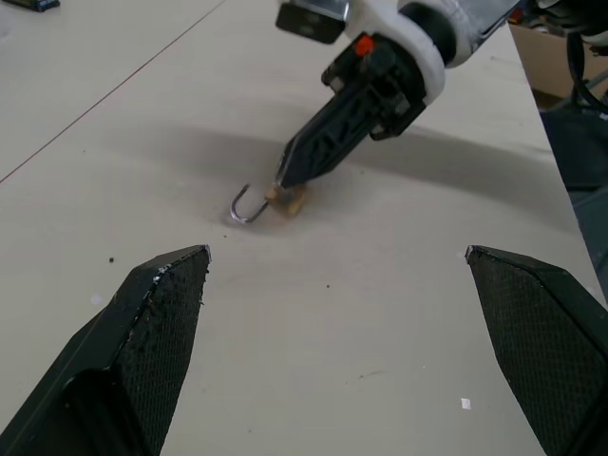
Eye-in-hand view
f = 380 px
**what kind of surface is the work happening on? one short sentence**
It's a pale, off-white flat tabletop with a few small marks and specks.

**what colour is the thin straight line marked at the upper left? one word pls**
Red

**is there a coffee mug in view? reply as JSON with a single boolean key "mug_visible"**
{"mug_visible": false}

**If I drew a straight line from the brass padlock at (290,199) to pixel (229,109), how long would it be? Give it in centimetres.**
11.0

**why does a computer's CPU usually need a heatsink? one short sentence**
It carries heat away from the chip so the CPU doesn't overheat and slow down or shut off.

